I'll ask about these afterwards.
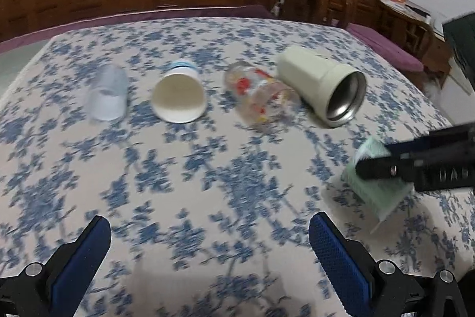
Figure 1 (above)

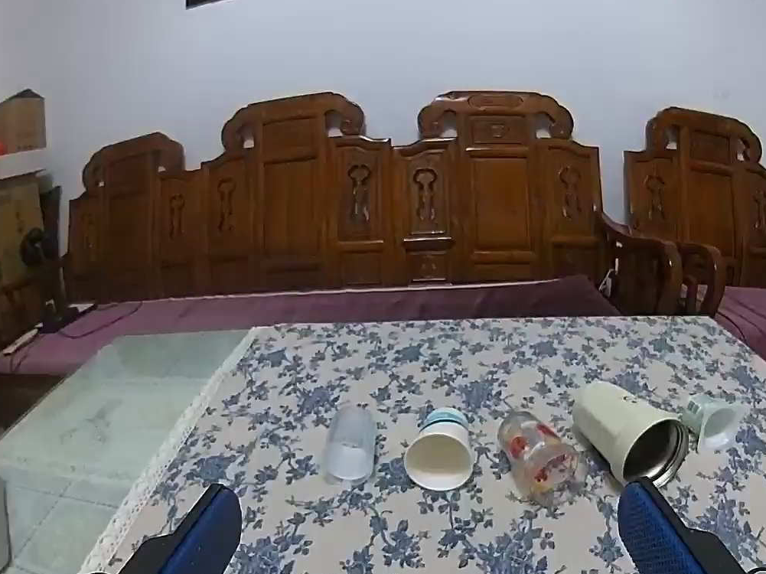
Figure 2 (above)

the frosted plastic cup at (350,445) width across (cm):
5
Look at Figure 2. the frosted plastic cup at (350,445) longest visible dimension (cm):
9
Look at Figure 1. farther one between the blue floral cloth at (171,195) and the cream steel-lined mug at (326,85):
cream steel-lined mug
